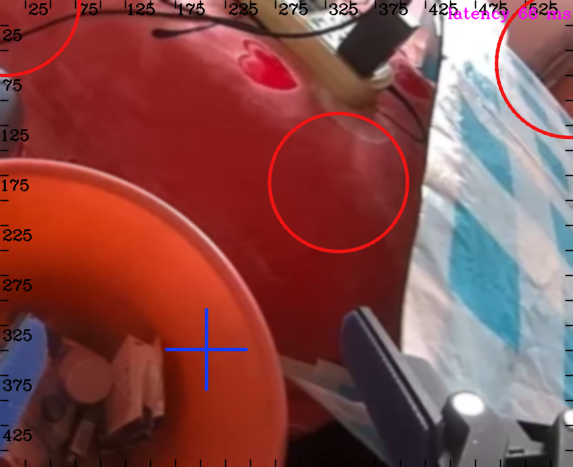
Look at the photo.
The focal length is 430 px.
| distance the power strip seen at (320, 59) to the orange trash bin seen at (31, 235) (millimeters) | 285 |
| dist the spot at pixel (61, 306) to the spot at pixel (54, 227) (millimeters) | 74 |
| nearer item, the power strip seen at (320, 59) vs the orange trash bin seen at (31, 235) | orange trash bin |
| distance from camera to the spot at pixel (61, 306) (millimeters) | 234 |
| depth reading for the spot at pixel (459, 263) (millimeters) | 172 |
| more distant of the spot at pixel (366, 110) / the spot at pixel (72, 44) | spot at pixel (366, 110) |
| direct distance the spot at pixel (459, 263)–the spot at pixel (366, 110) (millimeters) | 248 |
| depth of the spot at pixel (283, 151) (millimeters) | 295 |
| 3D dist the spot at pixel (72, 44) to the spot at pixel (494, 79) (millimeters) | 387 |
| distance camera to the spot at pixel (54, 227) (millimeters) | 185 |
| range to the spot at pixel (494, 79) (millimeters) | 367 |
